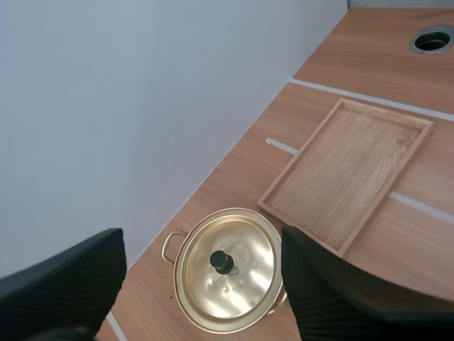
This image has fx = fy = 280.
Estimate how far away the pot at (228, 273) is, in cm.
35.5
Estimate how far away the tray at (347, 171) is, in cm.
42.1
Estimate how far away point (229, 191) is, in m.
0.492
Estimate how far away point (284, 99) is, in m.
0.553
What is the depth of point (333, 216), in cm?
39.7
